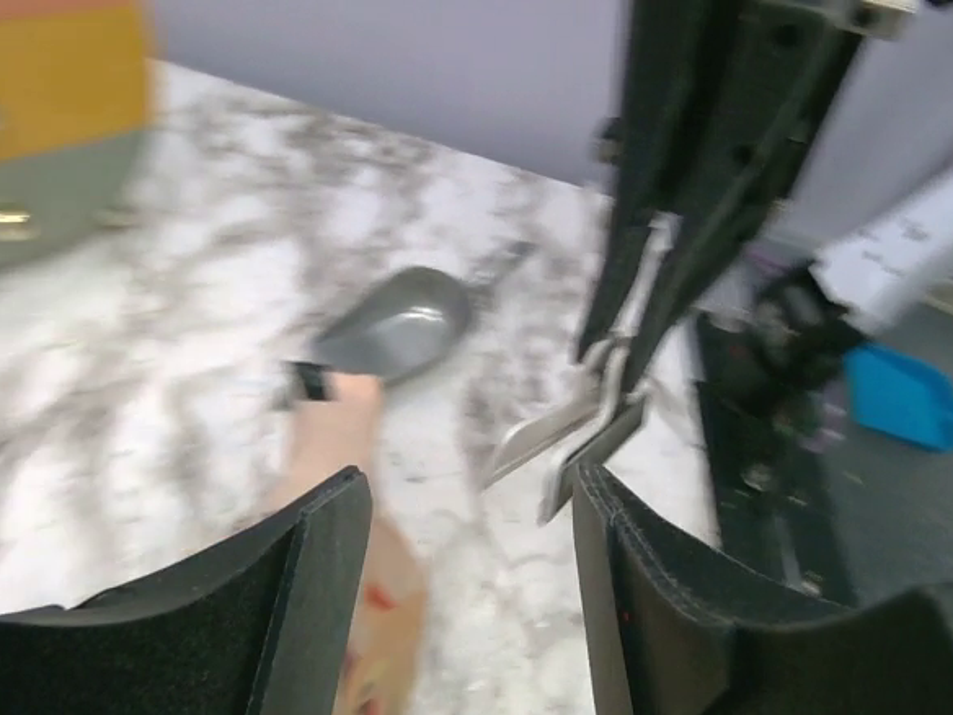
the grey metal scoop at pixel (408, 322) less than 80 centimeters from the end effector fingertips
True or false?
true
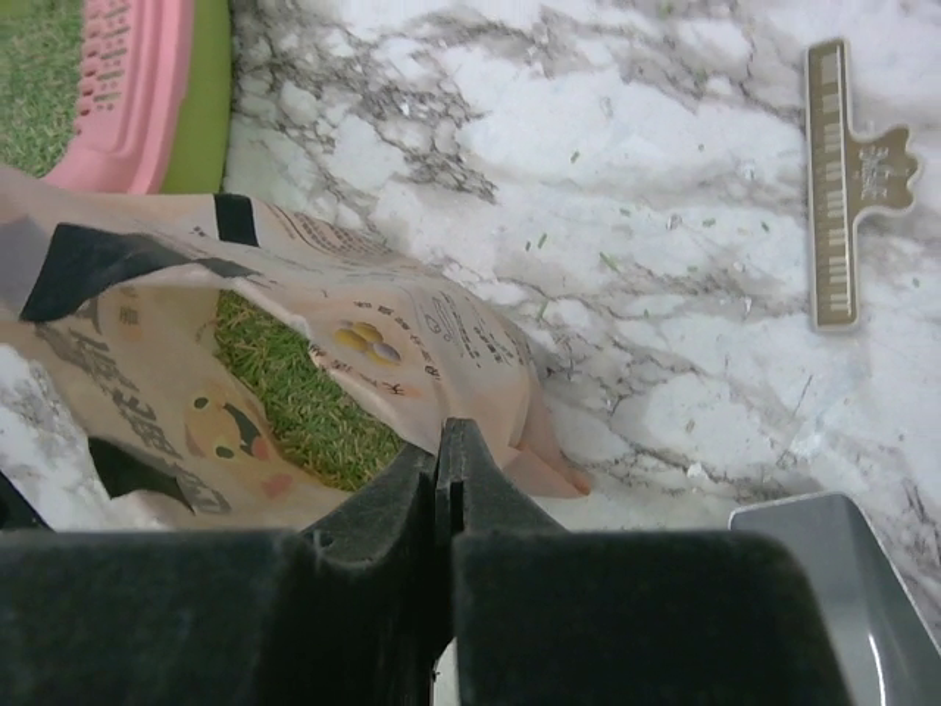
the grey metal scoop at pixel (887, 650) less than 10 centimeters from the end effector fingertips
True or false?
false
